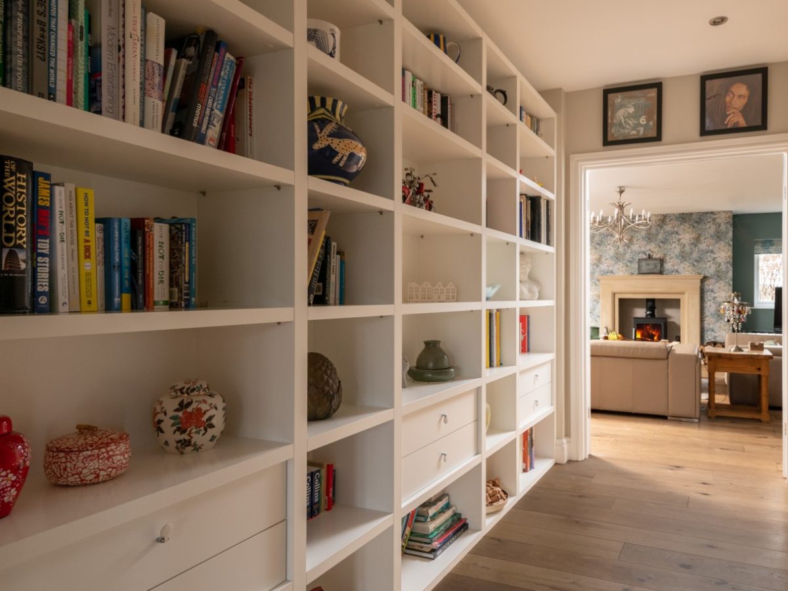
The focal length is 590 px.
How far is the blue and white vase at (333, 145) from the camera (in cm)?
175.2
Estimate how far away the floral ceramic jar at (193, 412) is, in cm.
138.7
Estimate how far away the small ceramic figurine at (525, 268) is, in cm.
357.8
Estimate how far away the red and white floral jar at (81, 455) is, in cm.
116.3
